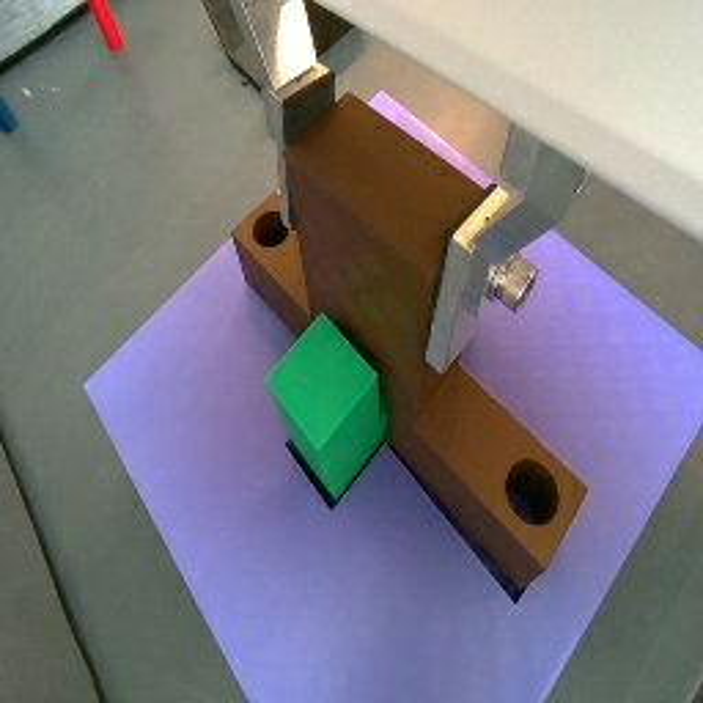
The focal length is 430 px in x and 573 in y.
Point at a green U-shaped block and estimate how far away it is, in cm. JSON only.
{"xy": [328, 396], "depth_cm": 15.6}
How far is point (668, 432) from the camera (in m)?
0.194
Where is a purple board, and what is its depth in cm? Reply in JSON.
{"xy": [372, 600], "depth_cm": 18.1}
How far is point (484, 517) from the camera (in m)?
0.175
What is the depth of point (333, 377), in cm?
15.8
